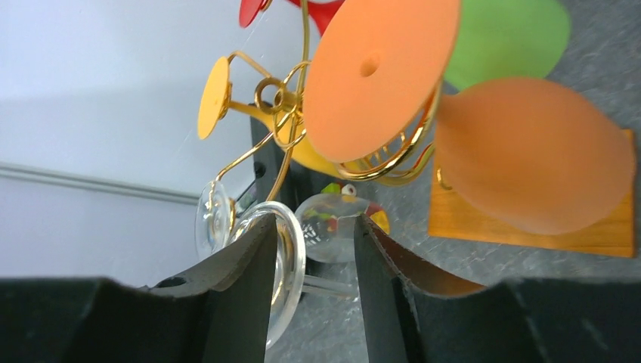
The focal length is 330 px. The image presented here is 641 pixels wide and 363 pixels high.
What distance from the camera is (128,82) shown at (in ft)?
2.01

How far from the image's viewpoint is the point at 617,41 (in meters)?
0.34

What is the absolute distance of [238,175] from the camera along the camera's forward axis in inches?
38.62

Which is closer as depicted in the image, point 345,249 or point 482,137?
point 482,137

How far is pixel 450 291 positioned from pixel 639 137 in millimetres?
382

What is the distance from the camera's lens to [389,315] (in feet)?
0.25

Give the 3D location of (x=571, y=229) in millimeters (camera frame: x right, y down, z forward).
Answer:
(141, 26, 181)

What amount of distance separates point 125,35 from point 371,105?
1.890ft

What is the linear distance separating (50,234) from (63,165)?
174 mm

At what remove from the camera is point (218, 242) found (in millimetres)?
249

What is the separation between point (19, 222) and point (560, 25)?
1.05 m

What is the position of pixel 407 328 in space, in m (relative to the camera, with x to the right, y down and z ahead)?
(0.017, 0.028, 0.062)

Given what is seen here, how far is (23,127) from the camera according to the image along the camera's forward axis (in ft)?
2.25

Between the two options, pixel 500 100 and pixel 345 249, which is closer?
pixel 500 100

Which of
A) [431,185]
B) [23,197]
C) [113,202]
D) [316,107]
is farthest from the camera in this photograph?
[113,202]

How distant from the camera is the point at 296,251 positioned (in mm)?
131

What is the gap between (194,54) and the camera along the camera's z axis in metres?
0.58

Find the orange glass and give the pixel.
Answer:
[530,163]
